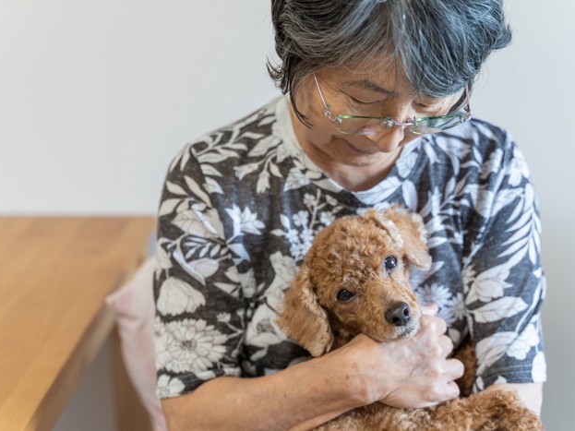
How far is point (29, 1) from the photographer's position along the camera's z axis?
162cm

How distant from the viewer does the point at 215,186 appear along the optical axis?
1.13m

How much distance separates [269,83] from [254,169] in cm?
54

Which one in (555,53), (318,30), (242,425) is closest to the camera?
(318,30)

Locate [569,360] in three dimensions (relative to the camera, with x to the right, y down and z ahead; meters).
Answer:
(0.65, 0.34, 1.70)

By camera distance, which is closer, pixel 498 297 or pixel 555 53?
pixel 498 297

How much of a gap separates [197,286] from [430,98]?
46 centimetres

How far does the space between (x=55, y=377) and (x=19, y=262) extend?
496 mm

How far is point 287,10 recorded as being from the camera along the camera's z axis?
2.96ft

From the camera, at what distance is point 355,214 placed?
112 centimetres

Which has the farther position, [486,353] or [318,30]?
[486,353]

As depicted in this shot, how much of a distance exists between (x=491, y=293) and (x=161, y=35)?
93 cm

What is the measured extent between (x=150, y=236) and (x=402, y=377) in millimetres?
913

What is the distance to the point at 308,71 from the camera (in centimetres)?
94

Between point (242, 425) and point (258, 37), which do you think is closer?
point (242, 425)

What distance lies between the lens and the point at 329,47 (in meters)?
0.88

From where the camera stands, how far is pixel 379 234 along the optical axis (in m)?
0.99

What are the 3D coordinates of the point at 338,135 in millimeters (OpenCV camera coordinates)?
(72, -114, 1029)

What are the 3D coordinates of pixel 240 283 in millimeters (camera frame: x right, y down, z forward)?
(-75, 108, 1151)

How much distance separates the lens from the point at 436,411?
3.39 ft

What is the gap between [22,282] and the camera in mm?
1558

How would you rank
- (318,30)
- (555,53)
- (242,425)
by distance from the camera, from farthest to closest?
(555,53)
(242,425)
(318,30)

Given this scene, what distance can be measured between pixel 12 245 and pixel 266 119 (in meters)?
0.84
